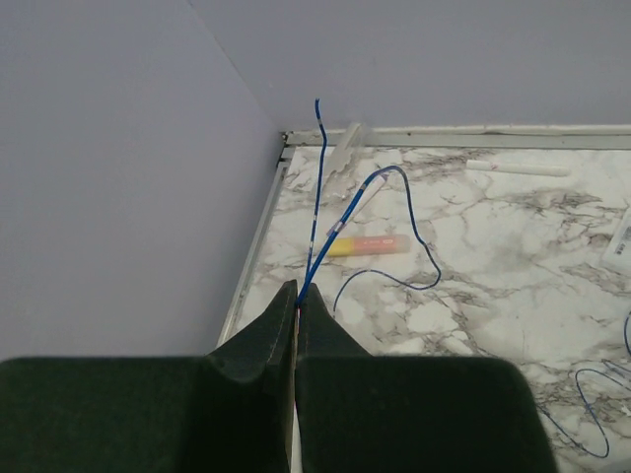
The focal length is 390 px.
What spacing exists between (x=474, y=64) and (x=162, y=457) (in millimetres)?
537

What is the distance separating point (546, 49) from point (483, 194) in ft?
0.582

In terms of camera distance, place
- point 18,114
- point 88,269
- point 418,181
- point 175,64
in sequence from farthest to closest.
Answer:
1. point 418,181
2. point 175,64
3. point 88,269
4. point 18,114

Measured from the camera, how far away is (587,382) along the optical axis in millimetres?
391

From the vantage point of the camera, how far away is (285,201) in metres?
0.622

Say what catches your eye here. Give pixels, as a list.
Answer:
- cables [323, 147]

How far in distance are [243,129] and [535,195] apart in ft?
1.421

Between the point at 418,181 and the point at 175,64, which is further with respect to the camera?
the point at 418,181

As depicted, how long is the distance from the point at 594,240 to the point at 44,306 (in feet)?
1.937

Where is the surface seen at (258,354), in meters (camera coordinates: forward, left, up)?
(0.080, 0.012, -0.023)

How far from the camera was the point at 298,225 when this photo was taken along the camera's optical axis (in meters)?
0.594

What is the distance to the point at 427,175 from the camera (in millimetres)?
552

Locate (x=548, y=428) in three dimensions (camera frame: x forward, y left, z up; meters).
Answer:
(0.387, -0.233, -0.189)

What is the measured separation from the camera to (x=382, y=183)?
57.2 centimetres

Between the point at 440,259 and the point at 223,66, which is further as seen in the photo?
the point at 223,66

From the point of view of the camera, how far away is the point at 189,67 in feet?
1.647

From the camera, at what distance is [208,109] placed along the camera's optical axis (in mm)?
540

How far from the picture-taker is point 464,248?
49.1cm
